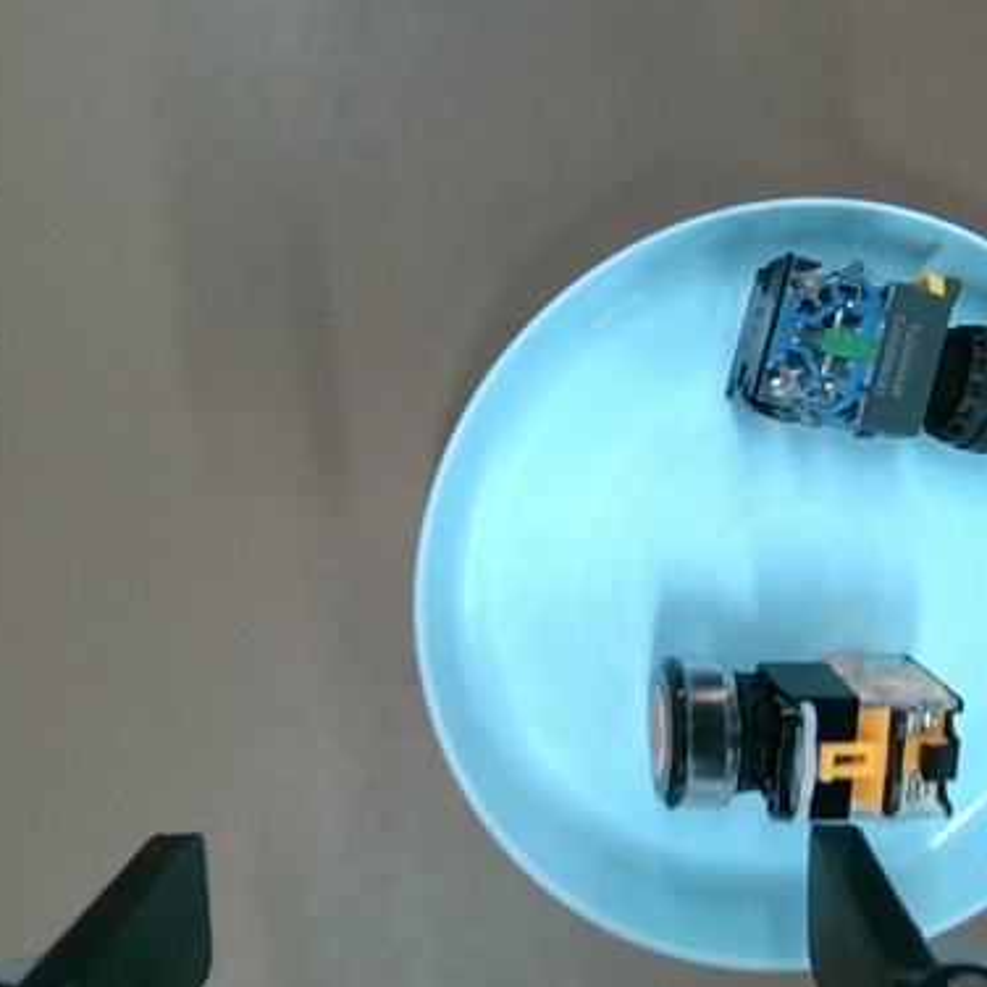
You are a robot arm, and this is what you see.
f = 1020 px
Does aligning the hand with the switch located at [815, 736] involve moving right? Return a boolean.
true
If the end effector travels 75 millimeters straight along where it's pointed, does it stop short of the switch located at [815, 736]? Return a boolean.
false
